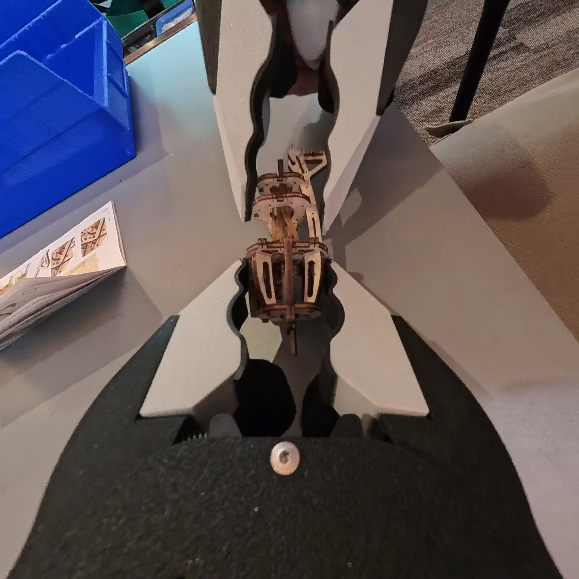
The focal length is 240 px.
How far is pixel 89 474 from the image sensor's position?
0.051 m

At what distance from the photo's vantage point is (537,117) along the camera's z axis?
0.197 metres

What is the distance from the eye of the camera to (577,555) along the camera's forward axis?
9.2cm

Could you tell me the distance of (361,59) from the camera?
10.9cm

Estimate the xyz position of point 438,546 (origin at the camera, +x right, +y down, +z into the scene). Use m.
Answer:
(0.024, 0.042, 0.039)

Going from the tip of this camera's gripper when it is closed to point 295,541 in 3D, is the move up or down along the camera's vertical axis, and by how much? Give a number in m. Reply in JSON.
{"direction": "down", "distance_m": 0.056}

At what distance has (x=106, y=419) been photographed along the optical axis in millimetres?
60

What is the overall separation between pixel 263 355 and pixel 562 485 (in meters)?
0.145

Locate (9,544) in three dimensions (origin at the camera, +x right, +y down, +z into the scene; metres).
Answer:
(-0.191, 0.173, 0.165)

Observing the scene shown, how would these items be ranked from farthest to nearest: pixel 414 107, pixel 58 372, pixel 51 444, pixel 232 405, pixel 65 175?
pixel 414 107, pixel 65 175, pixel 58 372, pixel 51 444, pixel 232 405

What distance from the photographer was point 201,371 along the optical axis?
7.2 centimetres

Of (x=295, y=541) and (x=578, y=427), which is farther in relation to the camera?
(x=578, y=427)

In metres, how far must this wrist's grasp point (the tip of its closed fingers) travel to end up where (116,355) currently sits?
0.155

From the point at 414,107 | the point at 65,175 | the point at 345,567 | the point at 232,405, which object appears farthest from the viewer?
the point at 414,107

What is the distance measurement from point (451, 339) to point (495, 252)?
0.055 m

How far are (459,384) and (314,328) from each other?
8.8 centimetres

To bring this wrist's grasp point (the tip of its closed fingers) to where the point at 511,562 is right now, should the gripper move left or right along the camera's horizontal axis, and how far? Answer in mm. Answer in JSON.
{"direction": "right", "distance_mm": 35}

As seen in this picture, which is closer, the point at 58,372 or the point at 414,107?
the point at 58,372

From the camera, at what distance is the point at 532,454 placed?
4.11 inches

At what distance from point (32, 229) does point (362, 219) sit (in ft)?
1.235

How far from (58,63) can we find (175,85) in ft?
0.551

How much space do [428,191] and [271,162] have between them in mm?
125

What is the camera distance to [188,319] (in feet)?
0.300

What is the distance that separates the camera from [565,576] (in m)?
0.091

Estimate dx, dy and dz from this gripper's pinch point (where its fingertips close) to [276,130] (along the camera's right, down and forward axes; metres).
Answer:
(-0.012, -0.128, 0.065)

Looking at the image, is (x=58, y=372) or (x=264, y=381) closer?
(x=264, y=381)

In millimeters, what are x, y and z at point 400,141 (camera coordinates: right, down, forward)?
(80, -107, 175)
